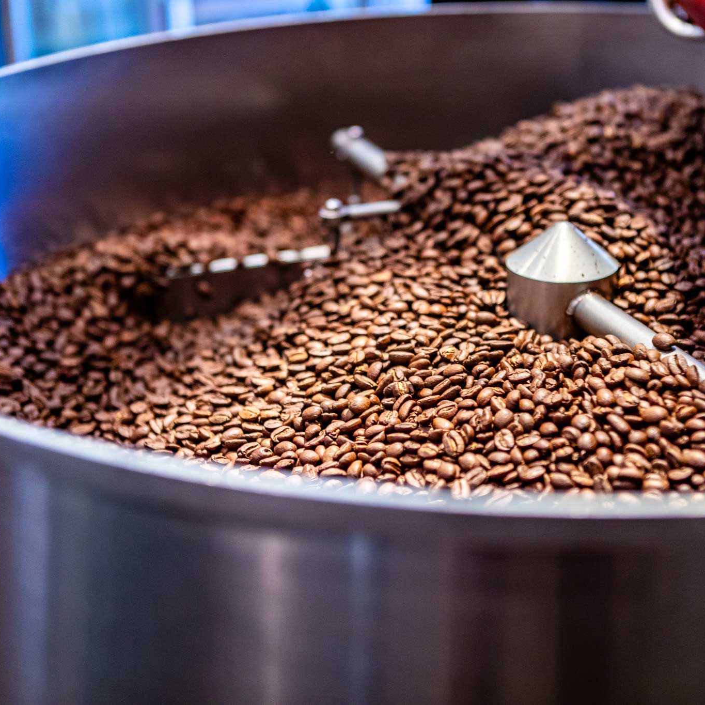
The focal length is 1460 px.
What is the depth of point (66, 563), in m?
0.529
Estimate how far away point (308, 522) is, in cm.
50.0
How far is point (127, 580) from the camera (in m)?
0.521
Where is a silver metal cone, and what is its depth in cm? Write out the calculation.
Pixel: (556, 277)
Opposite edges: (516, 317), (592, 240)
Apparent size = √((592 - 516)² + (317 - 240)²) = 108 px
True size ≈ 5.5 cm
Depth = focal length × true size / apparent size = 1460 × 5.5 / 108 = 74.4 cm
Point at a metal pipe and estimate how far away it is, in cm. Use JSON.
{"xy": [640, 333], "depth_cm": 68.9}
